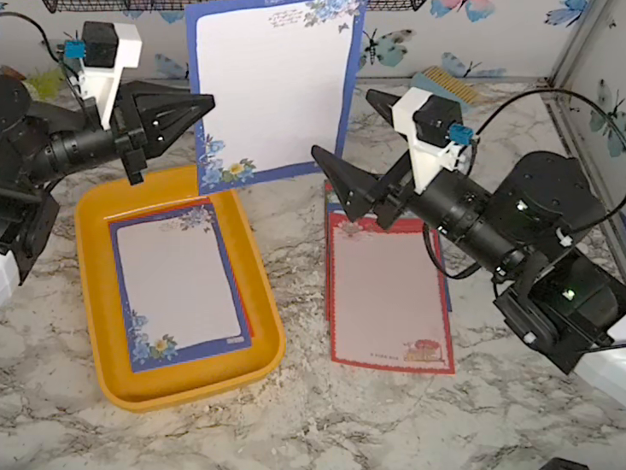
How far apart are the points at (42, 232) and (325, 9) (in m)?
0.323
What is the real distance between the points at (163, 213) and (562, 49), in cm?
81.0
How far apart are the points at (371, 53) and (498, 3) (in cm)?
23.6
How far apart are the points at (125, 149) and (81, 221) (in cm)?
41.9
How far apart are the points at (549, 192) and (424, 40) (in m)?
0.765
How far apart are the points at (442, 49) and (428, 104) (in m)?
0.769
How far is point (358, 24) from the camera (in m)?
0.606
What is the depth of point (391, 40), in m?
1.209
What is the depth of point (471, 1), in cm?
114.3
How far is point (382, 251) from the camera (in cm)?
99.6
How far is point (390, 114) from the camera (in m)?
0.654
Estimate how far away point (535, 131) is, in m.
1.165
